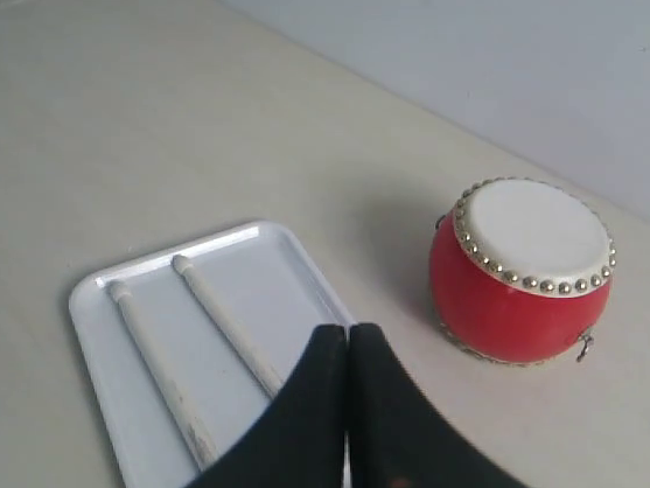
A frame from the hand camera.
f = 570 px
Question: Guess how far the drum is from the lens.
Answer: ~396 mm

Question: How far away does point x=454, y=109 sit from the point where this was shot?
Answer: ~668 mm

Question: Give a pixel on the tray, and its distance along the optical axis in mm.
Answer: x=112, y=418, 407 mm

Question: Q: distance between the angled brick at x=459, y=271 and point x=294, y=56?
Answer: No angled brick in view, so I can't say.

